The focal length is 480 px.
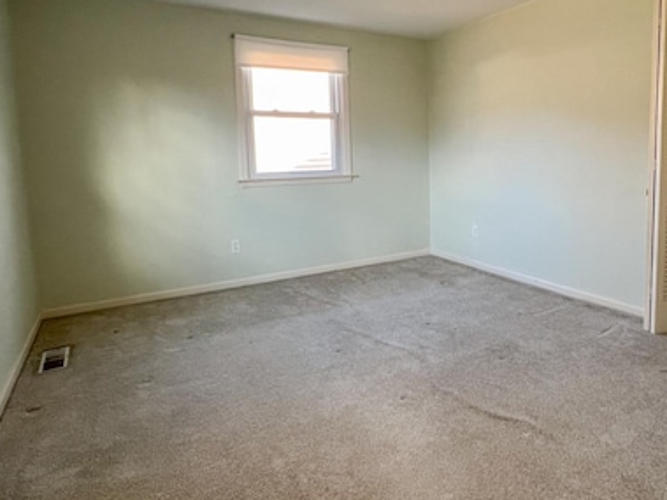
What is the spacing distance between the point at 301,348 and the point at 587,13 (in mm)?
3189

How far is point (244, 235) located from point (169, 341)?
1414 mm

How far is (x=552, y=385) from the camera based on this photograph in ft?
7.98

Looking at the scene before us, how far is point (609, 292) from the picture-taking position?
11.2ft

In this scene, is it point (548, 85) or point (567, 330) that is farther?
point (548, 85)

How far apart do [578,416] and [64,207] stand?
3.90 m

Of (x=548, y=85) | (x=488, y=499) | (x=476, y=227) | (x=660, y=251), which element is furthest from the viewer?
(x=476, y=227)

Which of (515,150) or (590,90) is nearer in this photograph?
(590,90)

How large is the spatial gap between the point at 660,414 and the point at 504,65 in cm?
317

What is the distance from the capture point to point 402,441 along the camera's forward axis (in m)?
2.12

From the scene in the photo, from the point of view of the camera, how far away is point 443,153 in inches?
200

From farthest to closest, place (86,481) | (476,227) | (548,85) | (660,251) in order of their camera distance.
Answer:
(476,227) > (548,85) > (660,251) > (86,481)

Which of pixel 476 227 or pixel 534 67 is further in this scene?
pixel 476 227

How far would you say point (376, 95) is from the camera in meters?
4.93

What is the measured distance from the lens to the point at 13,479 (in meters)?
2.18

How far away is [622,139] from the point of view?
10.2 ft

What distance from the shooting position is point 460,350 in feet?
9.70

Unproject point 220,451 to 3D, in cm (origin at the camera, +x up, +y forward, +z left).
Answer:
(-82, 220, 44)

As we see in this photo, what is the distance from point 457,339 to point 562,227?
1.47 meters

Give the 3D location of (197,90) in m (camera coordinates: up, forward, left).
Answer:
(1.41, 4.26, 1.14)

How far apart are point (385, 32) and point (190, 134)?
2232 millimetres

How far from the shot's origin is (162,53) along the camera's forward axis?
412cm

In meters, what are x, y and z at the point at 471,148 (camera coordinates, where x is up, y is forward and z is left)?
(1.06, 4.66, -1.43)
